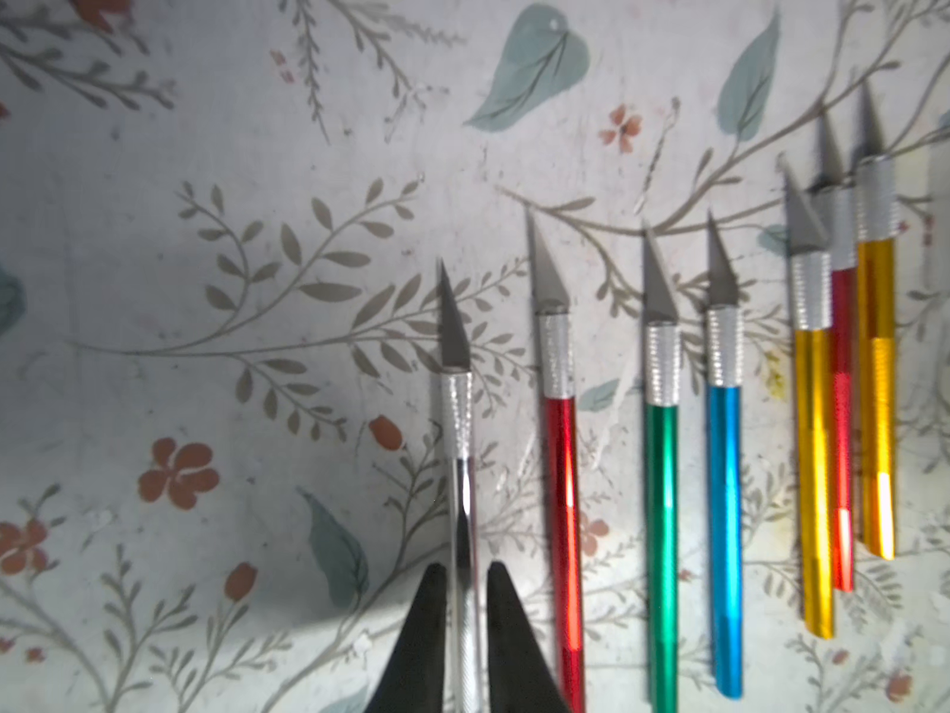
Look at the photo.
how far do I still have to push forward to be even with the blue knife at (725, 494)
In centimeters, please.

Roughly 2.2 centimeters ahead of the tips.

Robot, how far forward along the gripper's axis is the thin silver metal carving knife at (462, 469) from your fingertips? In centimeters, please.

Close to 1.8 centimeters.

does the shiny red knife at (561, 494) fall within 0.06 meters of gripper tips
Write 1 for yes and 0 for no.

1

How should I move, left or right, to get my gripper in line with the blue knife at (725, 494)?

That's right.

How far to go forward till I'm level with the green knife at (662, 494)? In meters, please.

0.019 meters or so.

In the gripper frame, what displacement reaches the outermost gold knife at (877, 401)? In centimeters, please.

It's 12.4 centimeters to the right, 2.3 centimeters up and 3.8 centimeters forward in the gripper's frame.

